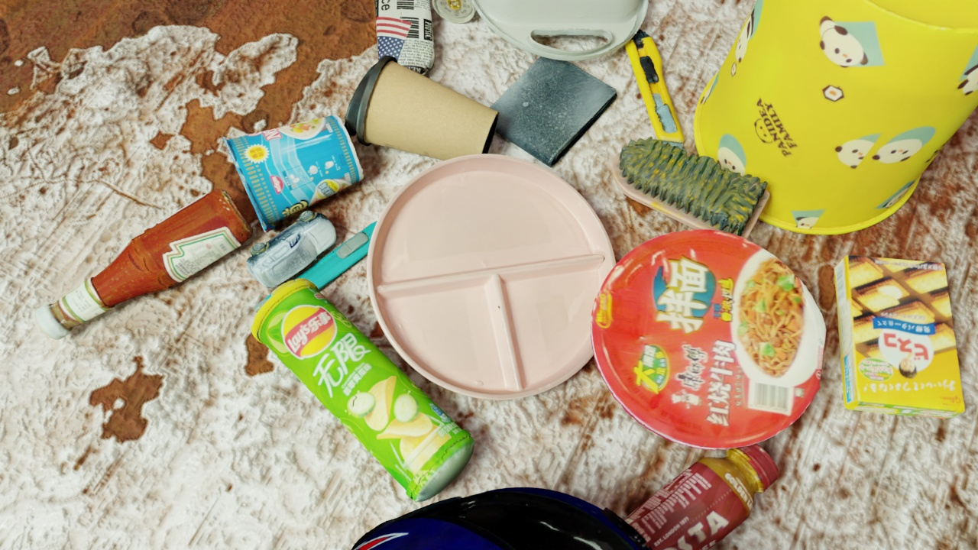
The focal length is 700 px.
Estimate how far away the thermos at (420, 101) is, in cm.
70.7
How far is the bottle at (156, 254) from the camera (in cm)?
67.0
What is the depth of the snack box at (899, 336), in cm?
62.4
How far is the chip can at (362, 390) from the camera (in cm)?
60.6
